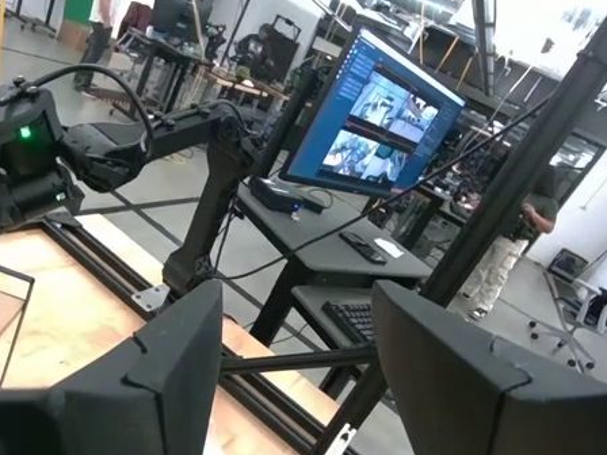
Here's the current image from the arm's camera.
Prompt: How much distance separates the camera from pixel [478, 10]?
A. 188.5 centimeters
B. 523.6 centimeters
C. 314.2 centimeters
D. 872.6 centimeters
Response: C.

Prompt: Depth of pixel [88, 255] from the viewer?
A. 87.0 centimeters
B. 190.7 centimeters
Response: A.

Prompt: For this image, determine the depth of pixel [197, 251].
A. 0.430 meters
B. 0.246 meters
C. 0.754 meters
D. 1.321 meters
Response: C.

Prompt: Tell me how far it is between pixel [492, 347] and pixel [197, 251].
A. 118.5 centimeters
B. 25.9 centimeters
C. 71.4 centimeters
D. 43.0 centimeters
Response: C.

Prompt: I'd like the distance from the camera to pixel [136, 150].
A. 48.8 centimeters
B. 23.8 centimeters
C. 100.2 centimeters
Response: A.

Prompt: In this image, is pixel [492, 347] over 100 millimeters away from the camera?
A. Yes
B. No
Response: B.

